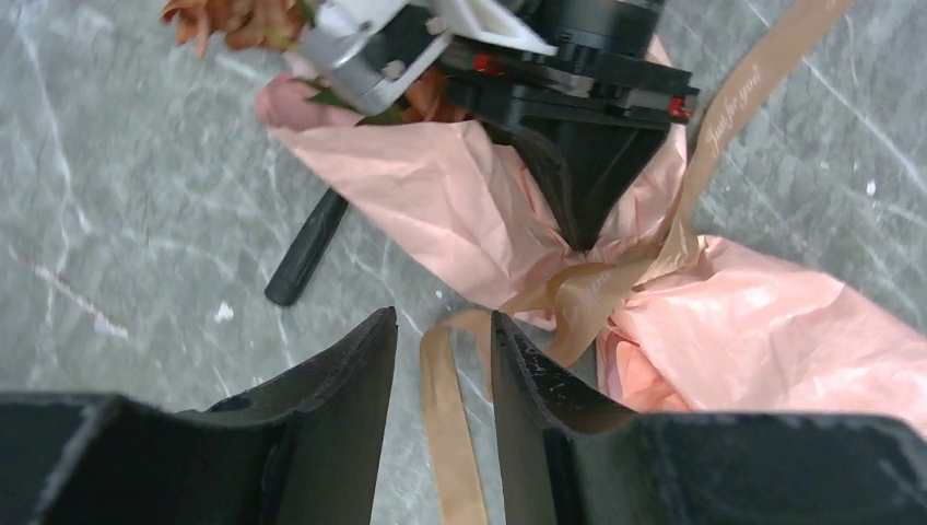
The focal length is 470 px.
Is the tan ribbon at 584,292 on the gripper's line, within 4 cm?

no

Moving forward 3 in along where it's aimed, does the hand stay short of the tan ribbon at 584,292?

no

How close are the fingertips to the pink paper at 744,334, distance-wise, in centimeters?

about 16.4 cm

